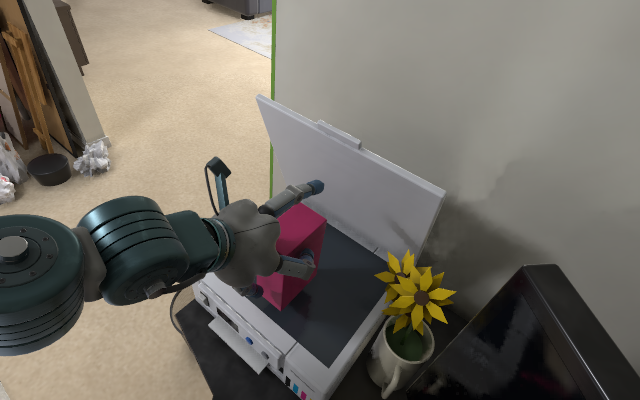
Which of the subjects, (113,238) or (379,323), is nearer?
(113,238)

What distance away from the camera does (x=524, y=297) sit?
0.350 meters

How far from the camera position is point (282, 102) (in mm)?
846

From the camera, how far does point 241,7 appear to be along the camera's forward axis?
4.182m

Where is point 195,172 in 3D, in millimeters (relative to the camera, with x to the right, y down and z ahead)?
(-799, -177, 2166)

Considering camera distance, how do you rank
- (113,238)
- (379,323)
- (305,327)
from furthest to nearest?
(379,323) → (305,327) → (113,238)

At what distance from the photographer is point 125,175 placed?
2.075 meters

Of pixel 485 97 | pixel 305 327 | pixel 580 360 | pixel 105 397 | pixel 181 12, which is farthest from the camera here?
pixel 181 12

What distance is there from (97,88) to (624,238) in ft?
10.923

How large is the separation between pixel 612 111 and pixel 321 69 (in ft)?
1.638

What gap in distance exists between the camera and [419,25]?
1.818 feet

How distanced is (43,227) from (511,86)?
59.3 centimetres

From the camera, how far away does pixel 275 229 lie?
15.93 inches

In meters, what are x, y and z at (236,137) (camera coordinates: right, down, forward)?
(-0.615, -0.460, 2.485)

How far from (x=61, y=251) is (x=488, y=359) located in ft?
1.464

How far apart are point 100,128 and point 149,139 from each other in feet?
0.967

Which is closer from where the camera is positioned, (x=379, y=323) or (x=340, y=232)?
(x=379, y=323)

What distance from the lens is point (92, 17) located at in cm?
378.5

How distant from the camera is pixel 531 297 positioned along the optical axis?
1.121ft

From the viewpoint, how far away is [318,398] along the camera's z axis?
568mm

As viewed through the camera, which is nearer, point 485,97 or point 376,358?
point 485,97

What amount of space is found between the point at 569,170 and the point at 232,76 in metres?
3.105

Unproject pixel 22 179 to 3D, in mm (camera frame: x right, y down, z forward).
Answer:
(-1696, -117, 1923)
